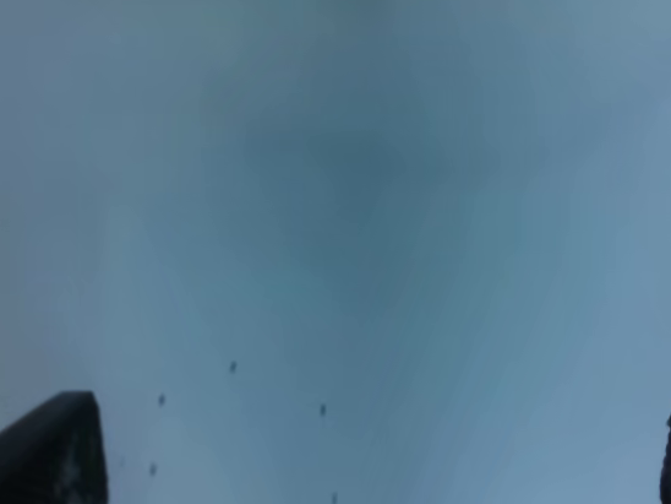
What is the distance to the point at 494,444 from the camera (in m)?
0.239

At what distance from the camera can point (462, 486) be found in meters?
0.241

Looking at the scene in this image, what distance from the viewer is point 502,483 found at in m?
0.241

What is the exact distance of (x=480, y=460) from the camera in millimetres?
240

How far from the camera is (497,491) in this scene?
0.793ft

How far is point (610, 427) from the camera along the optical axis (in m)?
0.238
